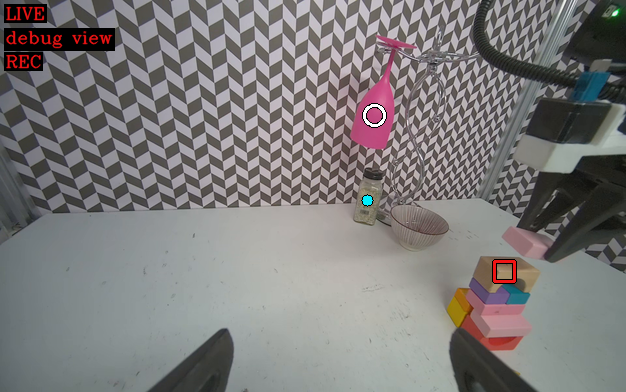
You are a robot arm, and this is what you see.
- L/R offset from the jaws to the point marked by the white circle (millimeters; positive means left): -79
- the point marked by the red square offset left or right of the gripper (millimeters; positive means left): -192
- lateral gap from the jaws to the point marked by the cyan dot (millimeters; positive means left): -73
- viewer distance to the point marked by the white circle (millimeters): 431
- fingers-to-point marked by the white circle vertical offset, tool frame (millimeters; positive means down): -59
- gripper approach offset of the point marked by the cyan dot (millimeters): 386
